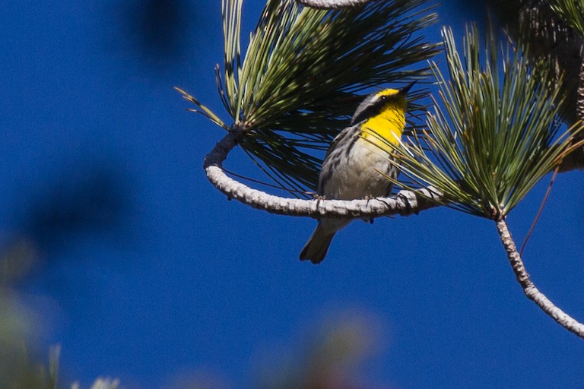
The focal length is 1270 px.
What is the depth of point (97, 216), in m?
0.43
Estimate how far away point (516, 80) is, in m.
0.52
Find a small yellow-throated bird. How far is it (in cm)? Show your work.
Pixel: (359, 160)
Edge pixels: (309, 260), (411, 82)
Size in pixels = √((411 - 309)² + (260 - 82)²) = 205 px
True size ≈ 12.3 cm
Depth = focal length × true size / size in pixels = 1270 × 12.3 / 205 = 76.2 cm
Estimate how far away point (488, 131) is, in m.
0.51
